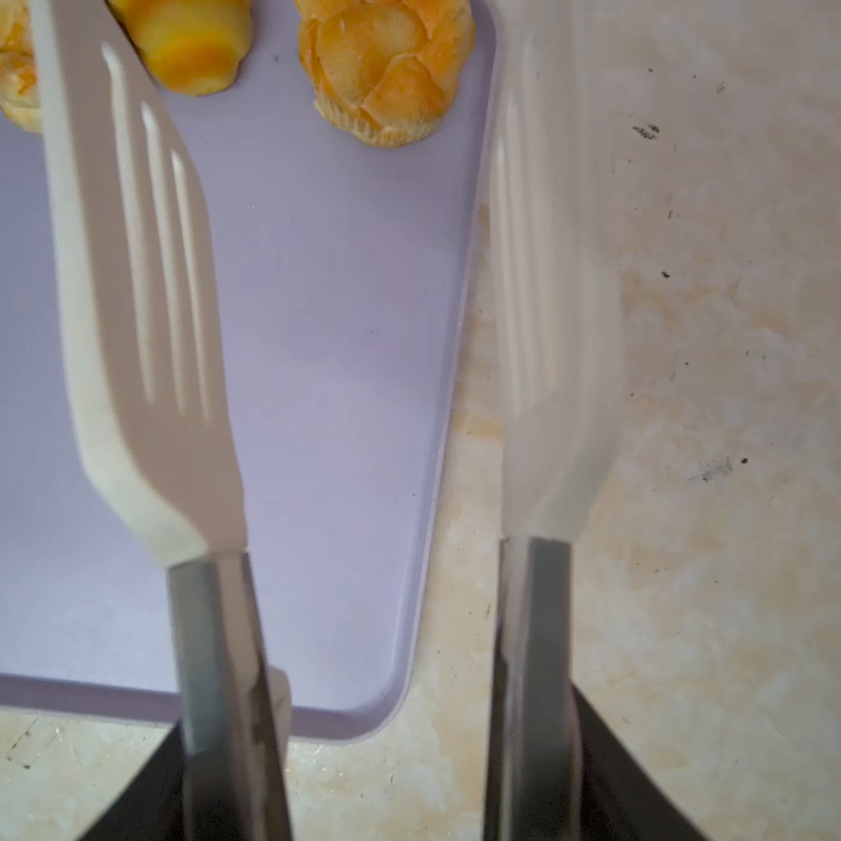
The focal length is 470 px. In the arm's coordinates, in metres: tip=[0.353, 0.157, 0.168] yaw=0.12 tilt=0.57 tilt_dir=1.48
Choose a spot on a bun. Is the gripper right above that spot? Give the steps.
Bun: at (383, 72)
Going straight down, the gripper lands at: (337, 543)
Offset right in the picture ≈ 0.018 m
Offset up in the picture ≈ 0.205 m
Picture right, in the arm's axes = (cos(yaw), sin(yaw)) = (cos(0.12), sin(0.12)) = (0.993, 0.120)
Picture up, in the arm's axes = (-sin(yaw), cos(yaw)) = (-0.120, 0.993)
Move = offset right × picture right + offset up × picture up = 0.018 × (0.993, 0.120) + 0.205 × (-0.120, 0.993) = (-0.007, 0.206) m
Target = tip + move = (0.353, 0.157) + (-0.007, 0.206) = (0.346, 0.363) m
Distance to move = √((-0.007)² + 0.206²) = 0.206 m
Lined up (within 0.02 m)? 0.206 ≥ 0.02, so no
